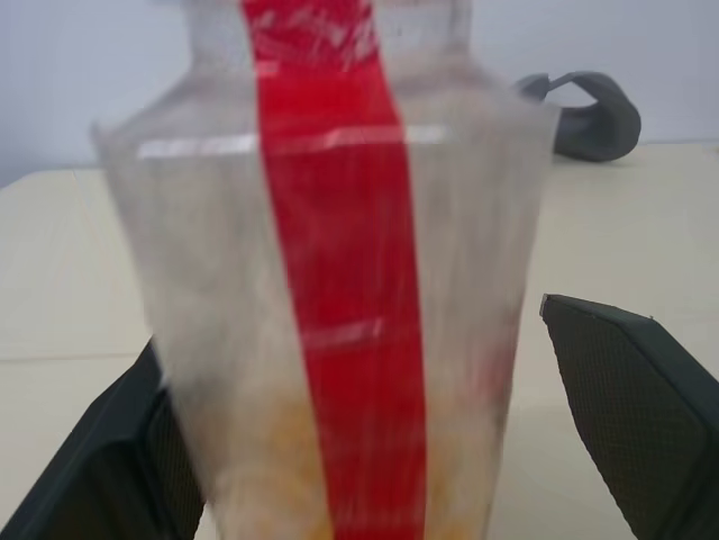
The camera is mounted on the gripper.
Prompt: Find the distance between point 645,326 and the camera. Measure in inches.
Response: That's 2.9 in.

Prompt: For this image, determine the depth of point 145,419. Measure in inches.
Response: Close to 2.4 in.

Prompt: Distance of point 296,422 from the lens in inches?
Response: About 2.9 in from the camera.

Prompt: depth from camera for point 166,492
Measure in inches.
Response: Looks like 2.5 in.

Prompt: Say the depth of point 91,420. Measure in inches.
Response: Estimated at 2.4 in.

